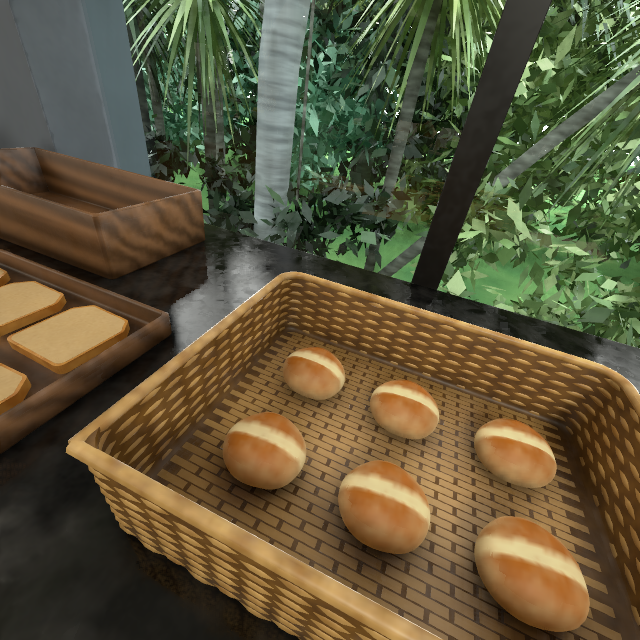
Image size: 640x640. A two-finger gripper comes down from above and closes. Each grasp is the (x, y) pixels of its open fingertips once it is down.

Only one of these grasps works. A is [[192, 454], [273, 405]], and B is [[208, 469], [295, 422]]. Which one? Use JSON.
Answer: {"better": "B", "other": "slips"}

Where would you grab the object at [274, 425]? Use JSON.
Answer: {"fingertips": [[219, 446], [310, 465]]}

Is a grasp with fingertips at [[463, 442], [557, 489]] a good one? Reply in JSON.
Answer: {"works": true}

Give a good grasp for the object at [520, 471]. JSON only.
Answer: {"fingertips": [[467, 429], [555, 497]]}

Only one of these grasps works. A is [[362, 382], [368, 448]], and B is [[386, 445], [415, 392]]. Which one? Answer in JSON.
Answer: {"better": "B", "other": "slips"}

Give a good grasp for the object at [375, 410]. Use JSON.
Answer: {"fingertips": [[362, 409], [442, 428]]}

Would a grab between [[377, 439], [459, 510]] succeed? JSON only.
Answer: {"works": false, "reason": "misses"}

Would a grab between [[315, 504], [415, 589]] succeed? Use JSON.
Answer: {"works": false, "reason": "slips"}

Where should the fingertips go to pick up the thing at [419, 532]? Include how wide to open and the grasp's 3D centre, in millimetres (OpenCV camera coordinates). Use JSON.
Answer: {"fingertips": [[334, 476], [431, 551]], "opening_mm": 90, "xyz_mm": [49, 158, 255]}

